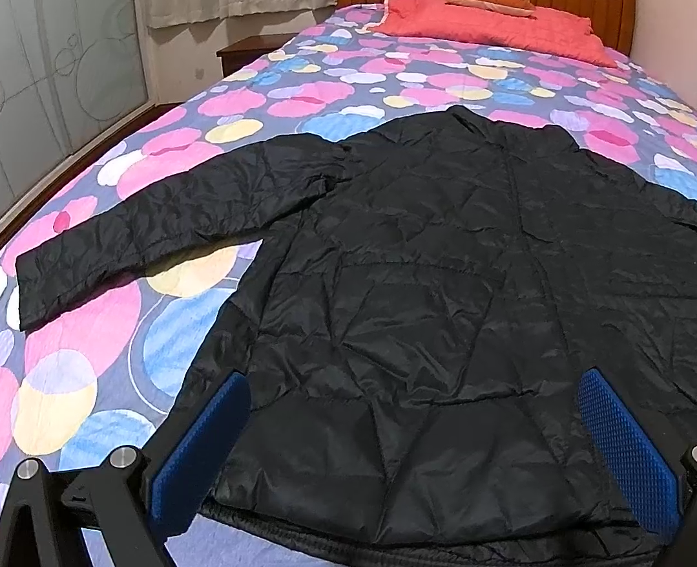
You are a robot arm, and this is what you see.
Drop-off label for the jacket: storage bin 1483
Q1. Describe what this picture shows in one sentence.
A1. A black quilted jacket lies spread out on a bed with a colourful spotted cover, with two blue-padded gripper fingers in the foreground.

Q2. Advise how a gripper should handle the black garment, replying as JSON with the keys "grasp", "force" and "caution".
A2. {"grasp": "pinch a fold of fabric at the hem or sleeve cuff", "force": "gentle but firm", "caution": "avoid snagging or tearing the thin quilted shell"}

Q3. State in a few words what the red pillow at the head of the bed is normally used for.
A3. Resting the head on

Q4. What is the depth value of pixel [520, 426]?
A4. 0.198 m

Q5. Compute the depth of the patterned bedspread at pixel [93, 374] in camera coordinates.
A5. 0.288 m

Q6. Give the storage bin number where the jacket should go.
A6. Bin 1483

